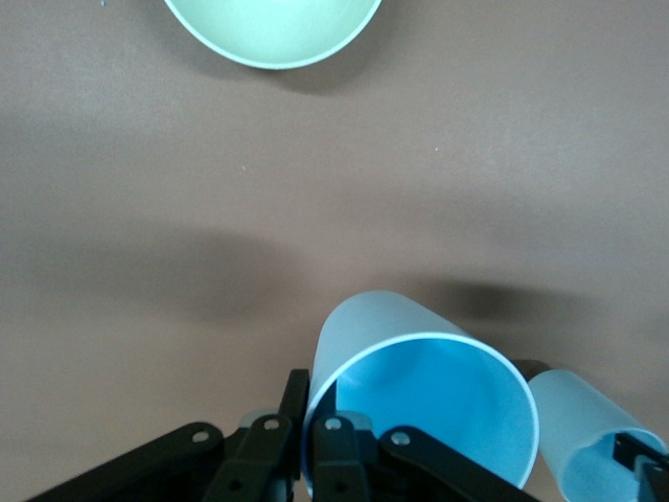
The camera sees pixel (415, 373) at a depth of 20 centimetres.
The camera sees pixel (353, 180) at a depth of 30 centimetres.
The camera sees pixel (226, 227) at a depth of 31 centimetres.
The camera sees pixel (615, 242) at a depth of 34 centimetres.
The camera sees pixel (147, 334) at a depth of 32 centimetres.
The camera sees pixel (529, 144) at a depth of 31 centimetres.
